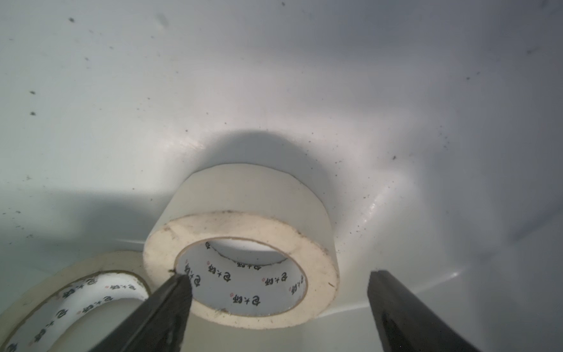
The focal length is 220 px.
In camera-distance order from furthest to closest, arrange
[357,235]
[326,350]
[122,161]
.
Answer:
[326,350] → [357,235] → [122,161]

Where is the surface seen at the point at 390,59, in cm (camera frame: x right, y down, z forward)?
(4.8, -4.8, 9.5)

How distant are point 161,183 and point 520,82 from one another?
0.194m

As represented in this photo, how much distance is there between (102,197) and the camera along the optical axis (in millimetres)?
147

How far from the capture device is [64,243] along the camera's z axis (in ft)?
0.578

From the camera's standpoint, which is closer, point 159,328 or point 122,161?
point 159,328

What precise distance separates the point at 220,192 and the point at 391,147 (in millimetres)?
93

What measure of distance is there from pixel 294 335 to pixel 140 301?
0.439ft

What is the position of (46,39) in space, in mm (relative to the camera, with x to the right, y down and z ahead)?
(-109, -59, 95)

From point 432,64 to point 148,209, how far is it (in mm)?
185

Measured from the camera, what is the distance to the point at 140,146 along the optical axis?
0.123 meters

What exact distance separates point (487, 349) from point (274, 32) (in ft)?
0.535

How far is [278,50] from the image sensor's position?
0.095m

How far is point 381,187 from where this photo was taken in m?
0.132

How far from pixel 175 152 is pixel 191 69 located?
4.7cm

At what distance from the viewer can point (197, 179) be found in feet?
0.401

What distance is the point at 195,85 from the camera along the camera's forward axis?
0.341 feet

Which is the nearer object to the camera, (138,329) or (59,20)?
(138,329)

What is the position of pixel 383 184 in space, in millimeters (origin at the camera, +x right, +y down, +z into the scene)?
(61, 4, 130)

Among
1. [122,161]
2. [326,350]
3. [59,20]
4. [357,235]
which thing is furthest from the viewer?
[326,350]

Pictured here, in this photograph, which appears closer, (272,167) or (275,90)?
(275,90)

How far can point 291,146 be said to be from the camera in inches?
4.73

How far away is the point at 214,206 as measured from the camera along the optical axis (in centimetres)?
10.1
